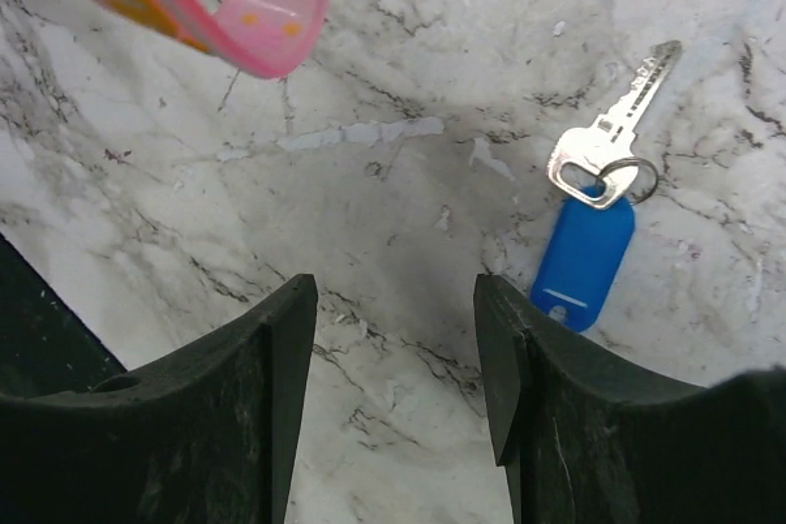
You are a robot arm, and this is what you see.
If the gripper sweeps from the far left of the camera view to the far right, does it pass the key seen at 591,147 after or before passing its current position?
After
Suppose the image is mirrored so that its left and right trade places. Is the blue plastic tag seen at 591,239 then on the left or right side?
Left
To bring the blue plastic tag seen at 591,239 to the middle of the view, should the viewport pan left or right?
Right
